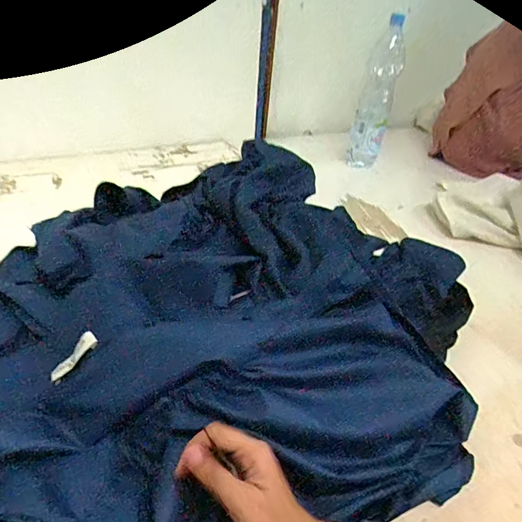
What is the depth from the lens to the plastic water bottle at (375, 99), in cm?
109.2
